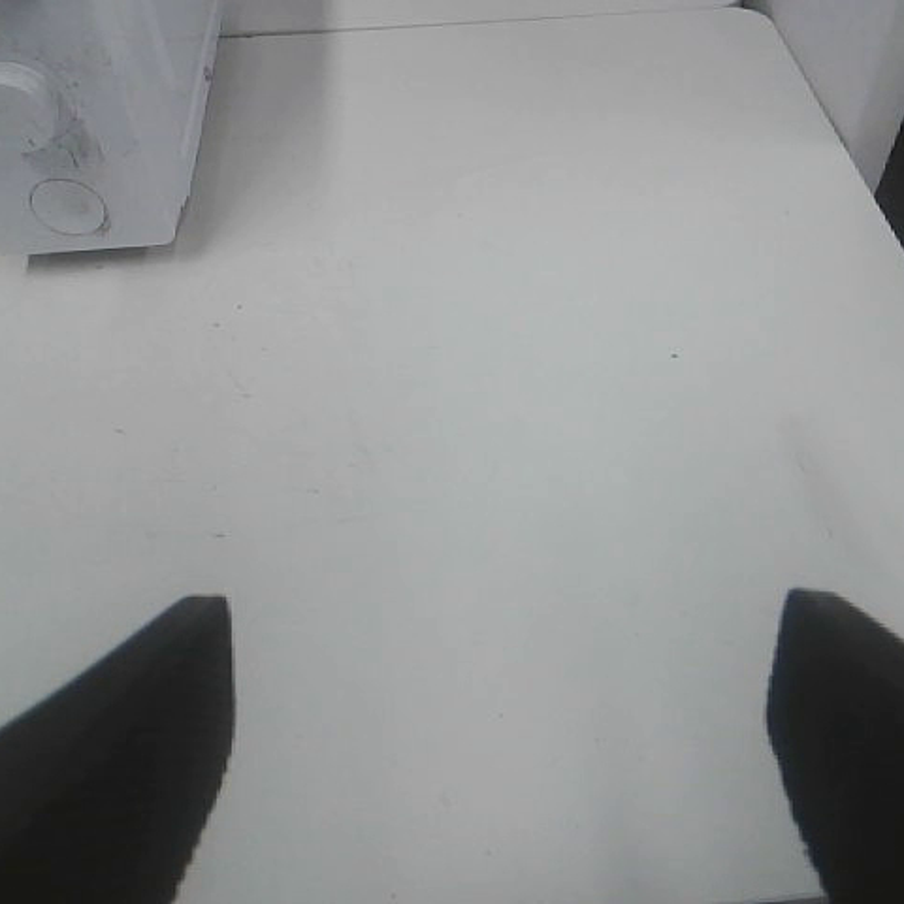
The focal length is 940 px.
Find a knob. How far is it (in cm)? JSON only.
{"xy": [16, 112], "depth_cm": 41.9}
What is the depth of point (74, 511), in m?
0.418
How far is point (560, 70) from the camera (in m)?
0.649
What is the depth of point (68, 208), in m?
0.480
